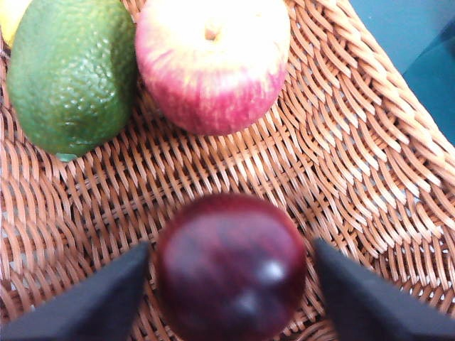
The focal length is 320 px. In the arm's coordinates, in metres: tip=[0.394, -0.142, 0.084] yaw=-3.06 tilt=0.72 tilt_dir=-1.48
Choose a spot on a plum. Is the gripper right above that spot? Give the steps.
Plum: at (231, 273)
Going straight down, the gripper lands at: (235, 248)
Gap right in the picture ≈ -0.002 m
Gap up in the picture ≈ -0.010 m
Picture right, in the arm's axes = (cos(yaw), sin(yaw)) = (cos(-3.06), sin(-3.06)) = (-0.997, -0.082)
Picture up, in the arm's axes = (-sin(yaw), cos(yaw)) = (0.082, -0.997)
Move = gap right × picture right + gap up × picture up = -0.002 × (-0.997, -0.082) + (-0.010) × (0.082, -0.997) = (0.001, 0.010) m
Goal = tip + move = (0.394, -0.142) + (0.001, 0.010) = (0.395, -0.132) m
Distance to move = √(0.001² + 0.010²) = 0.010 m
Lined up (within 0.02 m)? 0.010 < 0.02, so yes
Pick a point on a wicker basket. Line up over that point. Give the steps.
Wicker basket: at (355, 178)
Going straight down, the gripper lands at: (235, 248)
Gap right in the picture ≈ 0.060 m
Gap up in the picture ≈ 0.037 m
Picture right, in the arm's axes = (cos(yaw), sin(yaw)) = (cos(-3.06), sin(-3.06)) = (-0.997, -0.082)
Picture up, in the arm's axes = (-sin(yaw), cos(yaw)) = (0.082, -0.997)
Move = gap right × picture right + gap up × picture up = 0.060 × (-0.997, -0.082) + 0.037 × (0.082, -0.997) = (-0.057, -0.042) m
Goal = tip + move = (0.394, -0.142) + (-0.057, -0.042) = (0.337, -0.184) m
Distance to move = √((-0.057)² + (-0.042)²) = 0.071 m
Lined up before the move (within 0.02 m)? 0.071 ≥ 0.02, so no
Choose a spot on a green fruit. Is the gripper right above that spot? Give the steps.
Green fruit: at (72, 74)
Going straight down, the gripper lands at: (235, 248)
Gap right in the picture ≈ -0.068 m
Gap up in the picture ≈ 0.071 m
Picture right, in the arm's axes = (cos(yaw), sin(yaw)) = (cos(-3.06), sin(-3.06)) = (-0.997, -0.082)
Picture up, in the arm's axes = (-sin(yaw), cos(yaw)) = (0.082, -0.997)
Move = gap right × picture right + gap up × picture up = -0.068 × (-0.997, -0.082) + 0.071 × (0.082, -0.997) = (0.074, -0.065) m
Goal = tip + move = (0.394, -0.142) + (0.074, -0.065) = (0.468, -0.207) m
Distance to move = √(0.074² + (-0.065)²) = 0.098 m
Lined up (within 0.02 m)? 0.098 ≥ 0.02, so no
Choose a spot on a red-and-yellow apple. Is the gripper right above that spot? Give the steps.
Red-and-yellow apple: at (214, 64)
Going straight down, the gripper lands at: (235, 248)
Gap right in the picture ≈ -0.007 m
Gap up in the picture ≈ 0.068 m
Picture right, in the arm's axes = (cos(yaw), sin(yaw)) = (cos(-3.06), sin(-3.06)) = (-0.997, -0.082)
Picture up, in the arm's axes = (-sin(yaw), cos(yaw)) = (0.082, -0.997)
Move = gap right × picture right + gap up × picture up = -0.007 × (-0.997, -0.082) + 0.068 × (0.082, -0.997) = (0.013, -0.067) m
Goal = tip + move = (0.394, -0.142) + (0.013, -0.067) = (0.407, -0.209) m
Distance to move = √(0.013² + (-0.067)²) = 0.068 m
Lined up (within 0.02 m)? 0.068 ≥ 0.02, so no
